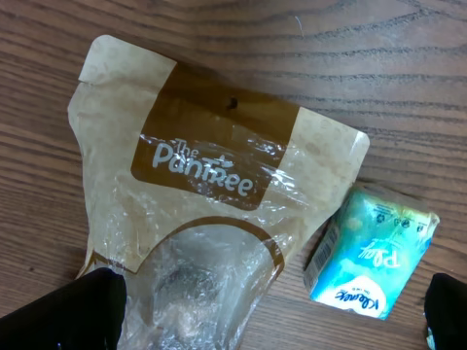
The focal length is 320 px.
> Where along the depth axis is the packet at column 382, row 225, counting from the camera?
17.0 centimetres
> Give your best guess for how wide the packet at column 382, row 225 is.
5.3 centimetres
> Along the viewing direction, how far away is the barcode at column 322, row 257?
19.1 centimetres
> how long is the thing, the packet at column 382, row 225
7.7 centimetres
